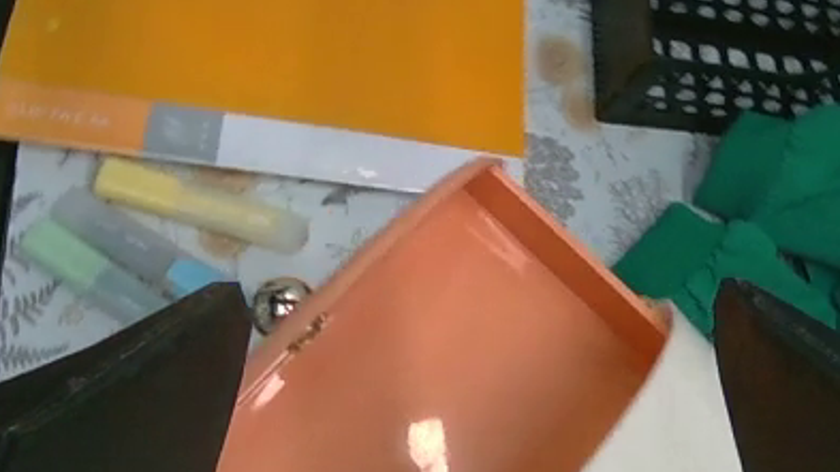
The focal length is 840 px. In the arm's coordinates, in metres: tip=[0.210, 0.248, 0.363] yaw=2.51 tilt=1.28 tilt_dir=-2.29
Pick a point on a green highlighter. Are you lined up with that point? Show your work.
Green highlighter: pixel (50, 246)
Spot straight below the gripper: (358, 417)
Offset right in the image ~ -0.149 m
Offset up in the image ~ 0.105 m
Image right, in the arm's axes = (cos(yaw), sin(yaw)) = (cos(2.51), sin(2.51)) = (-0.807, 0.590)
Image up, in the arm's axes = (-sin(yaw), cos(yaw)) = (-0.590, -0.807)
Move = offset right * image right + offset up * image up = -0.149 * (-0.807, 0.590) + 0.105 * (-0.590, -0.807) = (0.058, -0.173) m
Target = tip + move = (0.210, 0.248) + (0.058, -0.173) = (0.268, 0.075) m
Distance to move = sqrt(0.058**2 + (-0.173)**2) = 0.182 m
Lined up (within 0.02 m)? 0.182 >= 0.02, so no
